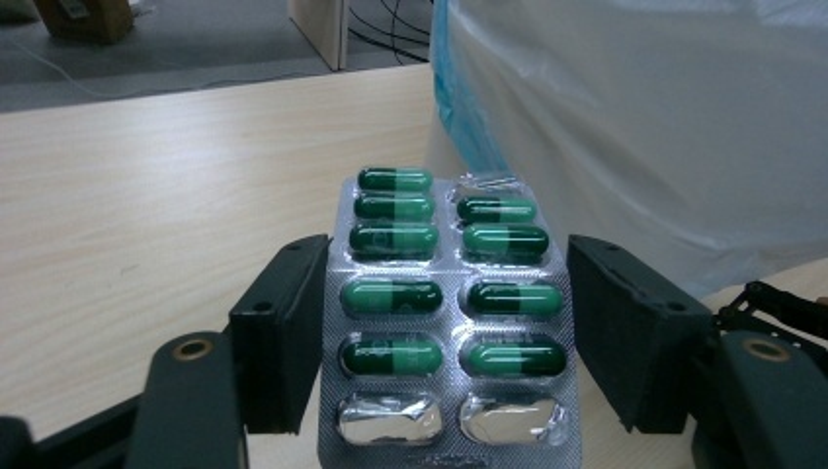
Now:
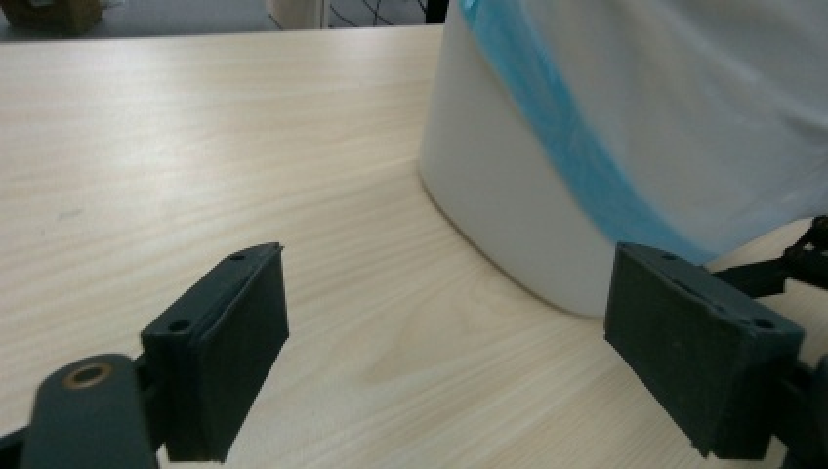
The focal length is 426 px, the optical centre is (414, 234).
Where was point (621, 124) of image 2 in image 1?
[564, 222]
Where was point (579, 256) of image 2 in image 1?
hidden
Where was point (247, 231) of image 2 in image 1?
hidden
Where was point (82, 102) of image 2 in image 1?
[133, 162]
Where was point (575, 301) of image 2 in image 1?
hidden
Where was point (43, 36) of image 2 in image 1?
[81, 46]
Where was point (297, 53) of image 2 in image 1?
[313, 101]
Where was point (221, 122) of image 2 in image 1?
[247, 176]
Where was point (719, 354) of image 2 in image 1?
on the gripper
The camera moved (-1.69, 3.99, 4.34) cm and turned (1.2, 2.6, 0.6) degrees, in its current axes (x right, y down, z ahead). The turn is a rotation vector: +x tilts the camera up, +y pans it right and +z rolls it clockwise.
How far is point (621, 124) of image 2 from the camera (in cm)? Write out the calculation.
Match in image 1: (564, 222)
Lens distortion: small
Corrected for the turn = (564, 222) rotated by (-1.2, -2.6, -0.6) degrees = (542, 230)
Disparity in y = 230 - 124 = 106 px
Pixels from centre = 230 - 234 = -4 px
Depth = (focal length * move down - pixels from centre * move ahead) / disparity = (426 * 3.99 - (-4) * 4.34) / 106 = (1699.74 - (-17.36)) / 106 = 1717.1 / 106 = 16.2 cm
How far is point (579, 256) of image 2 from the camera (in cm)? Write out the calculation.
Match in image 1: hidden, so can't triangulate
Estimated depth: about 20.7 cm
